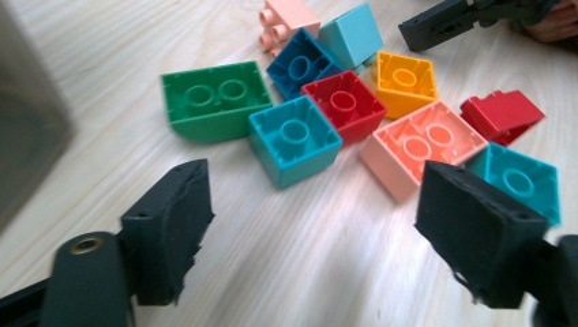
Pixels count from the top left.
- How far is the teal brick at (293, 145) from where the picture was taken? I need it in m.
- The depth is 0.132 m.
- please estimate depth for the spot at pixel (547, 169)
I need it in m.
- About 0.134 m.
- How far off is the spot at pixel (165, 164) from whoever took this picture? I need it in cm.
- Close to 14.4 cm.
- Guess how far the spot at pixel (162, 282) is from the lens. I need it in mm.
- Depth: 67 mm.
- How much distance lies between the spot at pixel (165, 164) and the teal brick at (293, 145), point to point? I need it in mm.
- My estimate is 64 mm.
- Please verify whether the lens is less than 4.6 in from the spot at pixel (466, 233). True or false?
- True
